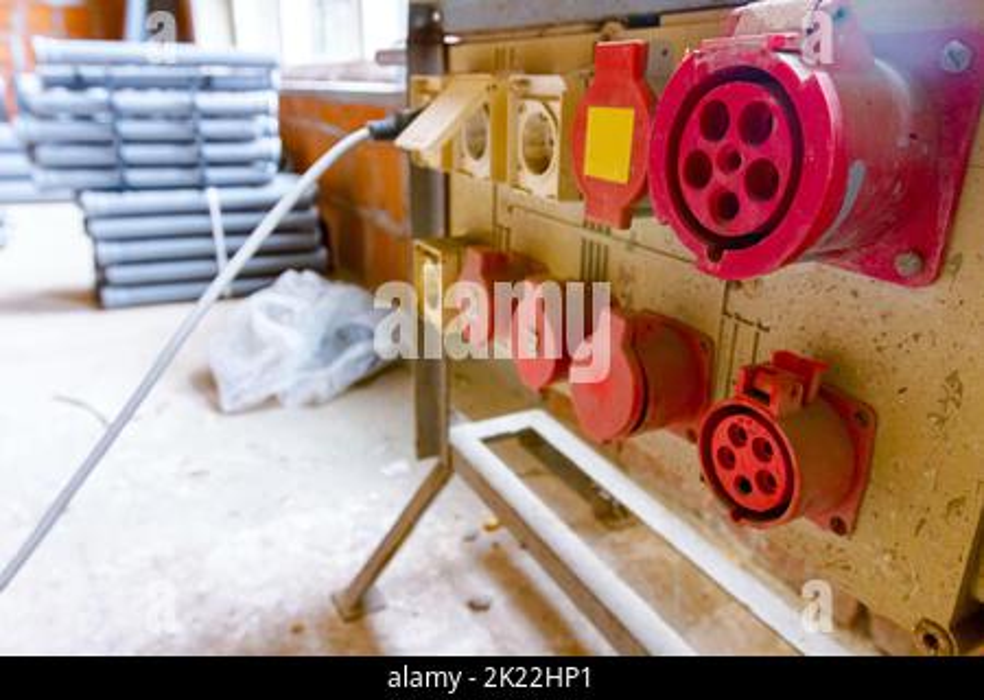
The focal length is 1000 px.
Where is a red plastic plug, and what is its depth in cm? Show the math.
Location: (615, 134)
Edges: (606, 224), (622, 42)
Apparent size = √((622 - 606)² + (224 - 42)²) = 183 px
Real size ≈ 10.4 cm
Depth = focal length × real size / apparent size = 1000 × 10.4 / 183 = 56.8 cm
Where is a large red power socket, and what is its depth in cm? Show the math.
Location: (788, 447)
Edges: (724, 401), (860, 499)
Apparent size = √((860 - 724)² + (499 - 401)²) = 168 px
Real size ≈ 8.9 cm
Depth = focal length × real size / apparent size = 1000 × 8.9 / 168 = 53.0 cm
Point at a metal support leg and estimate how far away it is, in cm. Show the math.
Location: (390, 545)
Edges: (342, 617), (447, 464)
Apparent size = √((447 - 342)² + (617 - 464)²) = 186 px
Real size ≈ 18.9 cm
Depth = focal length × real size / apparent size = 1000 × 18.9 / 186 = 101.6 cm
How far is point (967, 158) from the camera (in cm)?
48.2
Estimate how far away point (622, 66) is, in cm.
56.3
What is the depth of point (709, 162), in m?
0.498
